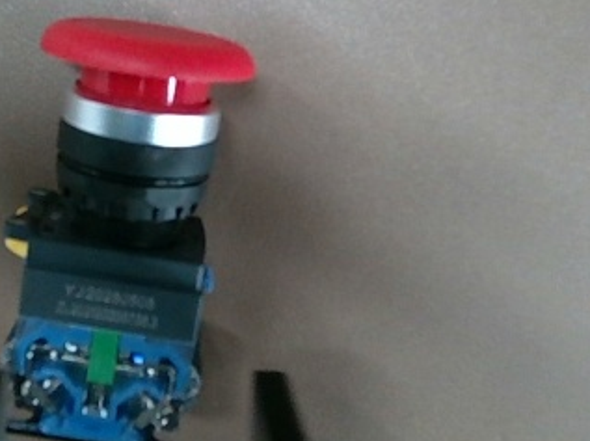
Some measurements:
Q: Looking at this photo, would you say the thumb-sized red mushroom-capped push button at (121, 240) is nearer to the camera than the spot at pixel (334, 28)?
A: Yes
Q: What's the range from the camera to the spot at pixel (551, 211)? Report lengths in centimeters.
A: 16.7 centimeters
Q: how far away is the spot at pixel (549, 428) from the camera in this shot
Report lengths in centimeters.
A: 18.2 centimeters
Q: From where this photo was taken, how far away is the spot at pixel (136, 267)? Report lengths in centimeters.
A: 12.7 centimeters
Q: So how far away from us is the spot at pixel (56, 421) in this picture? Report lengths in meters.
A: 0.133 meters
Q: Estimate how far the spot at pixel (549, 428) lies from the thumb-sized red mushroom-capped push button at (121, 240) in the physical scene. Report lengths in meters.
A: 0.113 meters
